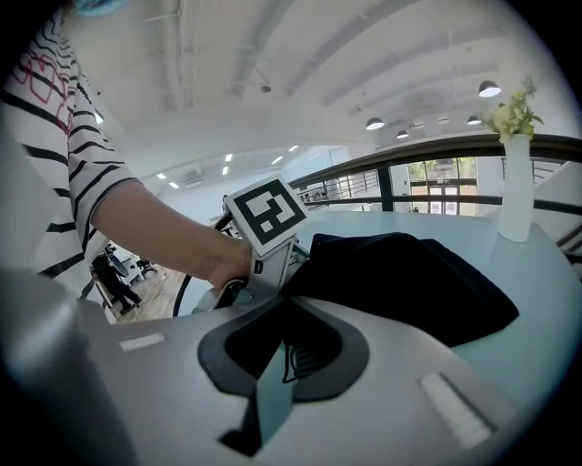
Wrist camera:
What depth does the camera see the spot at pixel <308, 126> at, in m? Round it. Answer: 3.59 m
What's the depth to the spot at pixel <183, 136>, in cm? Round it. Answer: 246 cm
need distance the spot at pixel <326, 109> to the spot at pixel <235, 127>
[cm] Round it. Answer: 283 cm
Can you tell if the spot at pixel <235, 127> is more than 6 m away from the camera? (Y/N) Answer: N
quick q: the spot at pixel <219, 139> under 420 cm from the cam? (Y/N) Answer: Y
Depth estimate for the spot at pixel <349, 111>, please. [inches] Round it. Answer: 139 in
